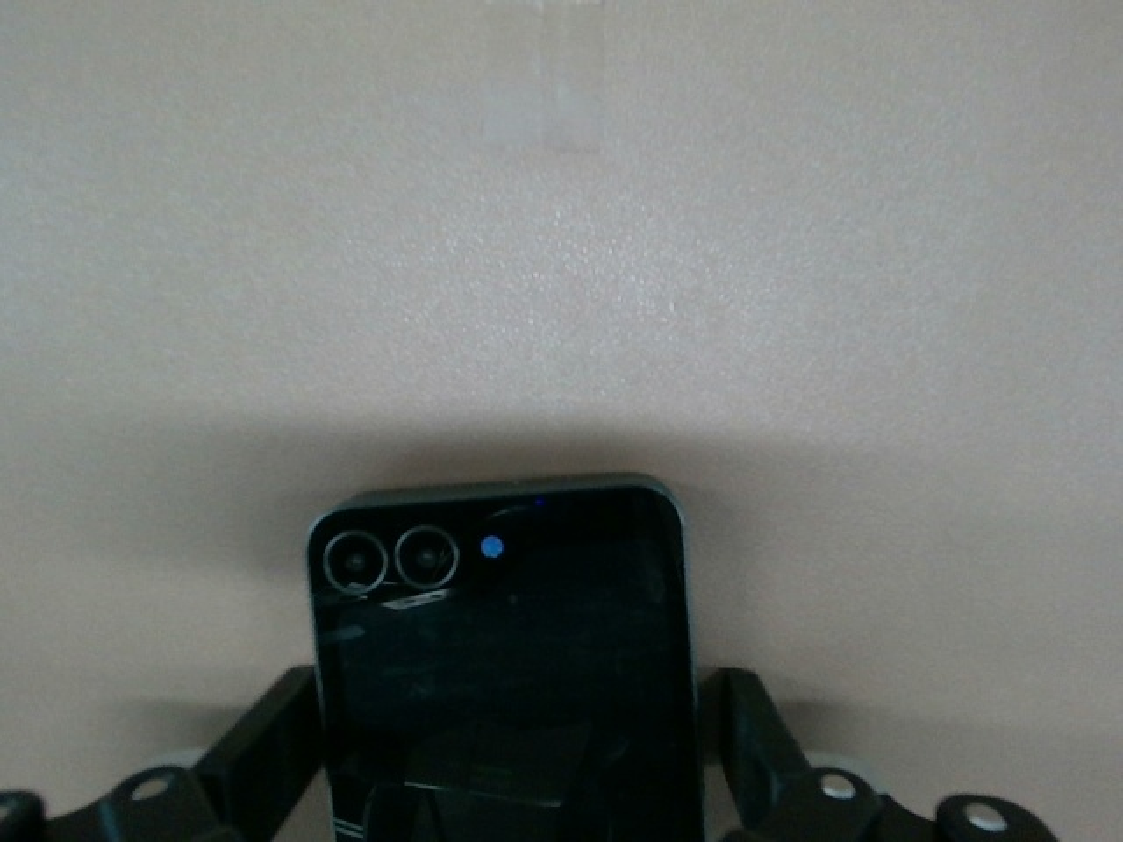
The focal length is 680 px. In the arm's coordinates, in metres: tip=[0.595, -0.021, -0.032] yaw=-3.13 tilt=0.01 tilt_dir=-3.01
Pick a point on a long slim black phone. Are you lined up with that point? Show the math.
Long slim black phone: pixel (504, 667)
Going straight down, the gripper lands at: (524, 685)
Gap right in the image ~ -0.001 m
Gap up in the image ~ 0.021 m
Image right, in the arm's axes = (cos(yaw), sin(yaw)) = (cos(-3.13), sin(-3.13)) = (-1.000, -0.012)
Image up, in the arm's axes = (-sin(yaw), cos(yaw)) = (0.012, -1.000)
Move = gap right * image right + gap up * image up = -0.001 * (-1.000, -0.012) + 0.021 * (0.012, -1.000) = (0.001, -0.021) m
New position = tip + move = (0.595, -0.021) + (0.001, -0.021) = (0.596, -0.042) m
Length of the move = sqrt(0.001**2 + (-0.021)**2) = 0.021 m
Lined up (within 0.02 m)? 0.021 >= 0.02, so no
